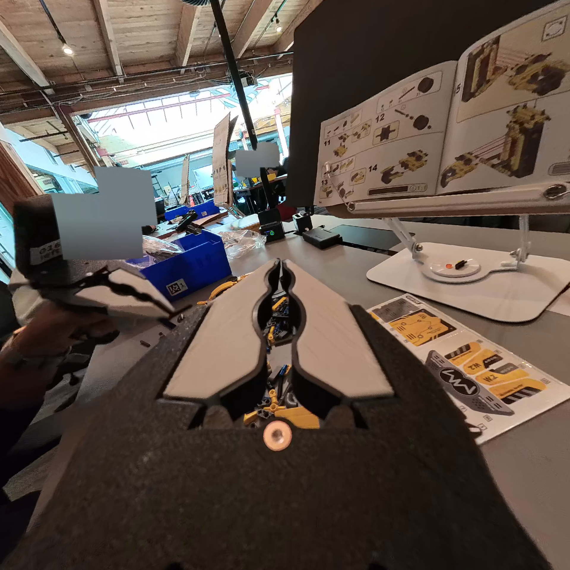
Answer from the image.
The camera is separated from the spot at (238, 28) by 4684 mm.
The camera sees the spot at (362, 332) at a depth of 84 mm.
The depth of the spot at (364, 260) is 494 mm.
